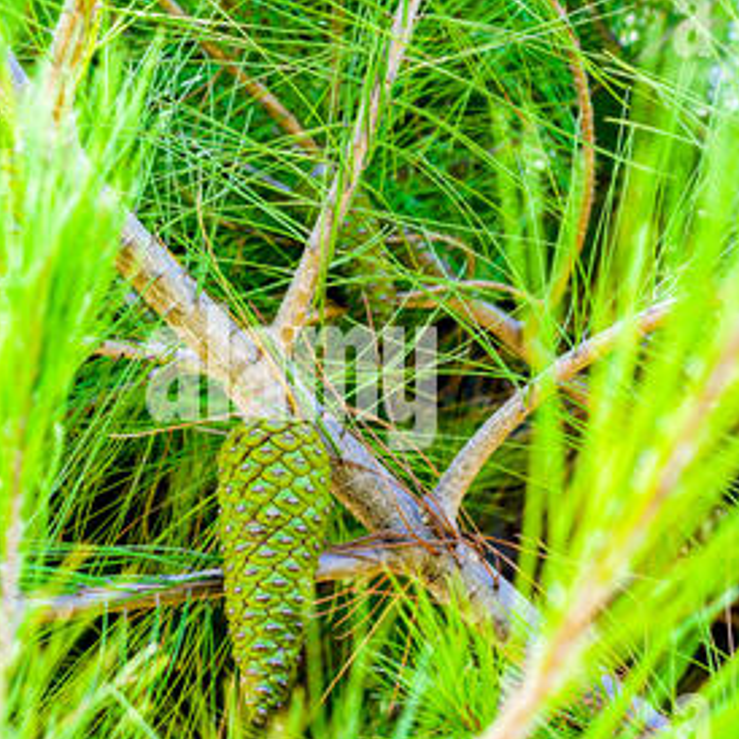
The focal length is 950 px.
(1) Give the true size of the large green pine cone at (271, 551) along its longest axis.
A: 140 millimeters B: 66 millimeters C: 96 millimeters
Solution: C
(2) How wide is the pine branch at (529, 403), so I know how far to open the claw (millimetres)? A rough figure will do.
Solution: 9 millimeters.
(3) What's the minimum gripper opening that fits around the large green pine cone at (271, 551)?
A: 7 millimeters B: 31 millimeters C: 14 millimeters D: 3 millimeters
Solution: B
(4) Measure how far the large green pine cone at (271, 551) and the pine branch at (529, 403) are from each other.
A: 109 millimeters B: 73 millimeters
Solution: A
